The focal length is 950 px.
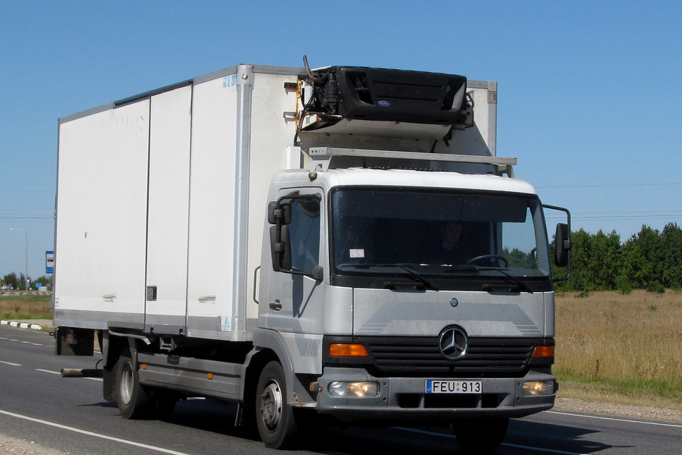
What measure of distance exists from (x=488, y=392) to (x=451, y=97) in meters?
3.17

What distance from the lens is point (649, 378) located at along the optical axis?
696 inches

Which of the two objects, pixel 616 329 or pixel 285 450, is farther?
pixel 616 329

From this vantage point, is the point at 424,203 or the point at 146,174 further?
the point at 146,174

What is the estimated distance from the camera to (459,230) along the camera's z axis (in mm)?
8787

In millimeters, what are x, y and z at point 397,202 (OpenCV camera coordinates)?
(519, -233, 8679)

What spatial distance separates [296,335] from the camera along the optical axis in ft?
29.0

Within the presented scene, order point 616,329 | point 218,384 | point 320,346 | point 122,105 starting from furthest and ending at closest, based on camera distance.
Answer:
point 616,329 → point 122,105 → point 218,384 → point 320,346

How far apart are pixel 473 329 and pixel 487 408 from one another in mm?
745

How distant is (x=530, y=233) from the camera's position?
904cm

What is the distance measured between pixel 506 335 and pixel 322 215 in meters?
2.01

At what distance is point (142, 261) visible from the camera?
11.6 metres

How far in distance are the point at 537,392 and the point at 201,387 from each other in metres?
3.84

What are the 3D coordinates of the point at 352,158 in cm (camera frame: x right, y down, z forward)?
(12, -68, 937)

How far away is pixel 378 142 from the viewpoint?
9863 mm

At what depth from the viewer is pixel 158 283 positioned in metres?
11.2

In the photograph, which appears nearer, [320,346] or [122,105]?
[320,346]

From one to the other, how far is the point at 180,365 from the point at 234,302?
1808 millimetres

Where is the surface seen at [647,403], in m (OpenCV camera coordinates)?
(4.89, 2.81, 15.18)

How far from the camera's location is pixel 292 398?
876cm

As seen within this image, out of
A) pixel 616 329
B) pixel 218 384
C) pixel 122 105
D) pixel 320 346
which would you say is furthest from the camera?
pixel 616 329

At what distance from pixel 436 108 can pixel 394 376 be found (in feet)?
9.50

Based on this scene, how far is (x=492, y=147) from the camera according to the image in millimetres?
10508
